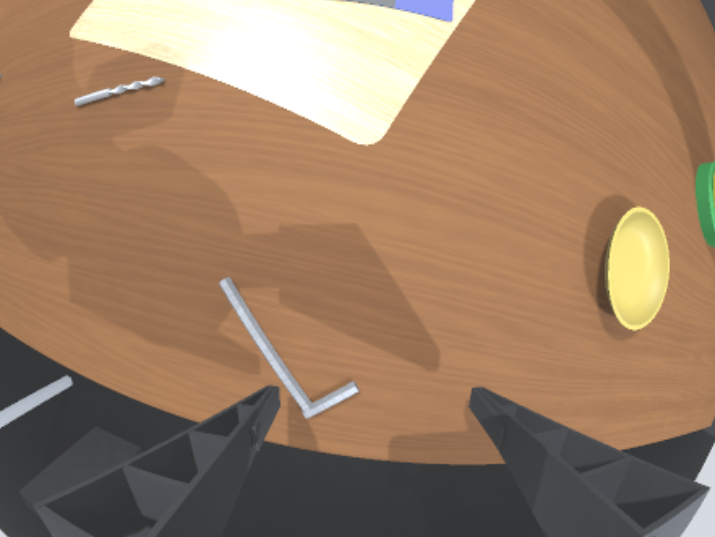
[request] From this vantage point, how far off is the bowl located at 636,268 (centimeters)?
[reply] 16.2 centimeters
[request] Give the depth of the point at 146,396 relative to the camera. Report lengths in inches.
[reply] 5.9 inches
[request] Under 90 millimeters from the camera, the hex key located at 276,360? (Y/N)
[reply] N
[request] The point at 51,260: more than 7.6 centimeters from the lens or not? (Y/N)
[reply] Y
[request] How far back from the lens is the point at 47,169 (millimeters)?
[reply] 134 millimeters
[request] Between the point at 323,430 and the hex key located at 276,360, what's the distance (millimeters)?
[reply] 50 millimeters
